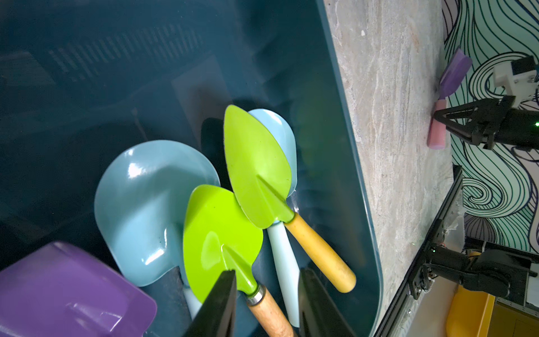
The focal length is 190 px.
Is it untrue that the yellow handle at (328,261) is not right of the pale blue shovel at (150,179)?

yes

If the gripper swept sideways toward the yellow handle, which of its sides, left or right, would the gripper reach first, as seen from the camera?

left

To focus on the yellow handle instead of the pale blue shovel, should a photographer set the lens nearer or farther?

farther

